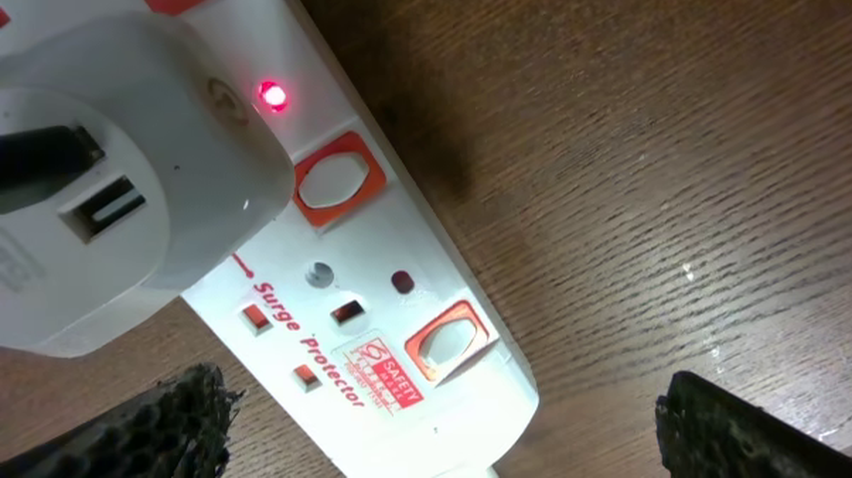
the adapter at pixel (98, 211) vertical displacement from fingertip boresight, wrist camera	Up 4 centimeters.
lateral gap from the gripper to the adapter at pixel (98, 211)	Left 6 centimeters.
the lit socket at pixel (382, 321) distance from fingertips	3 centimeters.
